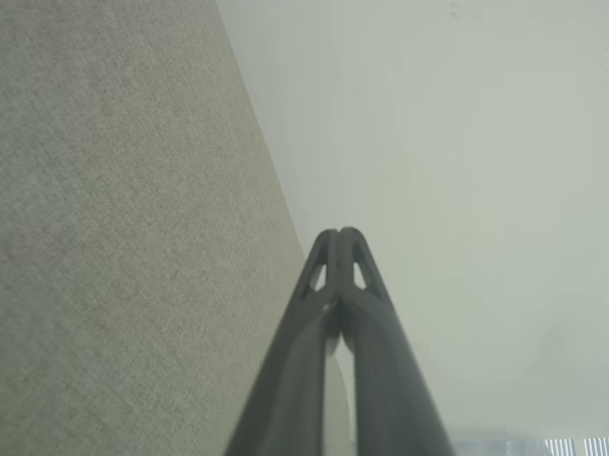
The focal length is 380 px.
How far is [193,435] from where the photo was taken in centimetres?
23.9

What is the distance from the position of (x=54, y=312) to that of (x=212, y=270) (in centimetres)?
11.7

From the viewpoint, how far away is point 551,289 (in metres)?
0.733

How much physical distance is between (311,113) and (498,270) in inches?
19.11

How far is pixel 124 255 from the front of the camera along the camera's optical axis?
20.1 cm

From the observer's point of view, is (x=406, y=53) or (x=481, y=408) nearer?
(x=406, y=53)

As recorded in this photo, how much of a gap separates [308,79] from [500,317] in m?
0.655

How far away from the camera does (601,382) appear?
2.712 ft

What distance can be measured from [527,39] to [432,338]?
66.2cm

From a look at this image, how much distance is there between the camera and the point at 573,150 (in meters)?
0.553

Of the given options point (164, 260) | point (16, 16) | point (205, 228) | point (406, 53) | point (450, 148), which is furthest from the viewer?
point (450, 148)

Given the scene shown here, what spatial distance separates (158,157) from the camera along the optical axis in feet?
0.762

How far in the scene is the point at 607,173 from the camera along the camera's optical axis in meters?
0.564

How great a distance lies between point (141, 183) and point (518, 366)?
3.204 ft

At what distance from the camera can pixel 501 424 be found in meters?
0.970

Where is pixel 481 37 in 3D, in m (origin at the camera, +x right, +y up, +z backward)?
(0.246, 0.268, -0.484)

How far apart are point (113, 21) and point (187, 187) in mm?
101

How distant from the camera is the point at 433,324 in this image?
842mm

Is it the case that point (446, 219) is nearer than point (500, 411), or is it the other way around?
point (446, 219)

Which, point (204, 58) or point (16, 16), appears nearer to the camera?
point (16, 16)

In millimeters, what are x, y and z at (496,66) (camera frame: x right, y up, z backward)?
(276, 236, -502)

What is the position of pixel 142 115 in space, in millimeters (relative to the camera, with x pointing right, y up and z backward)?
(-91, 64, -224)

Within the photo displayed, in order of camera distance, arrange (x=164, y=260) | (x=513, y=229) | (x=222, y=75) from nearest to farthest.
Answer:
1. (x=164, y=260)
2. (x=222, y=75)
3. (x=513, y=229)
